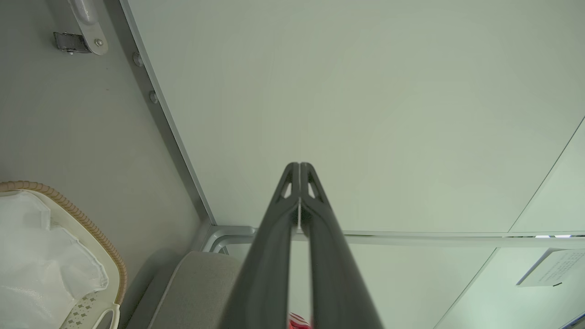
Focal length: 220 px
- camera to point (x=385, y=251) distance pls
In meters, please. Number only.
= 0.932
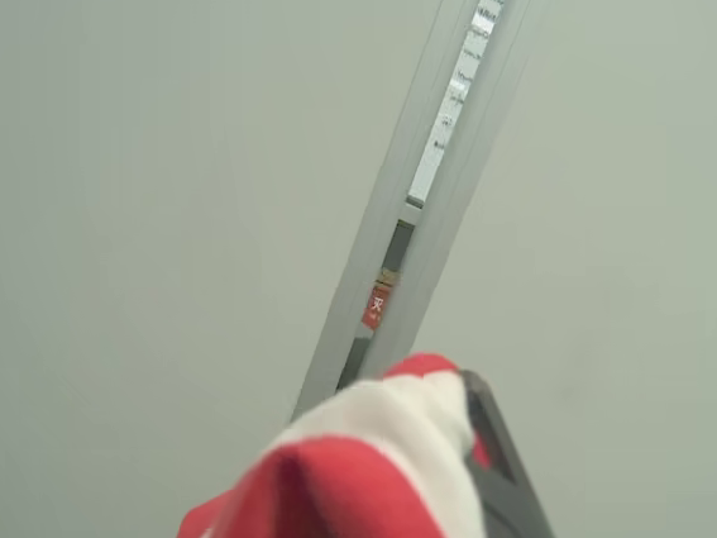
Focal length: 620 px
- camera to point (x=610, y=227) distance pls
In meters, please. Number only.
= 0.623
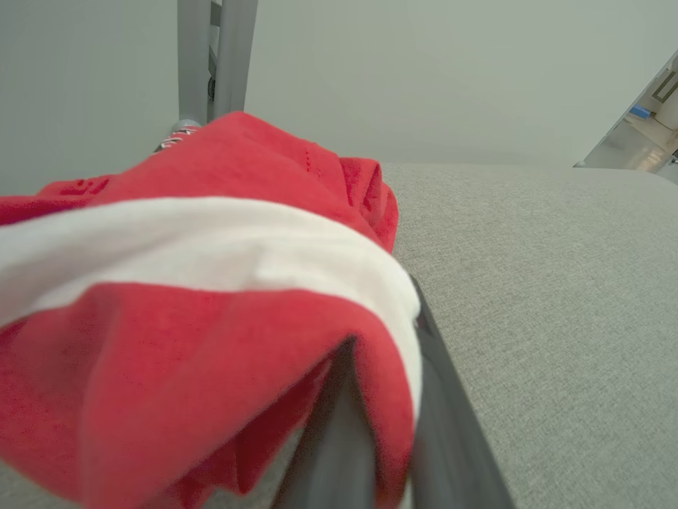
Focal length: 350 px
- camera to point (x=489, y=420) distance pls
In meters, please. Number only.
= 0.154
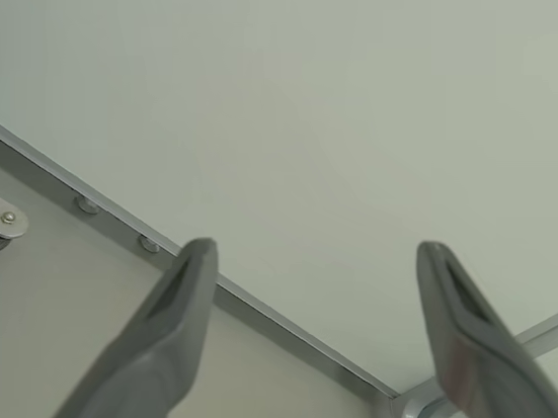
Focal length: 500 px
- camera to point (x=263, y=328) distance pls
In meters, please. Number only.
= 0.910
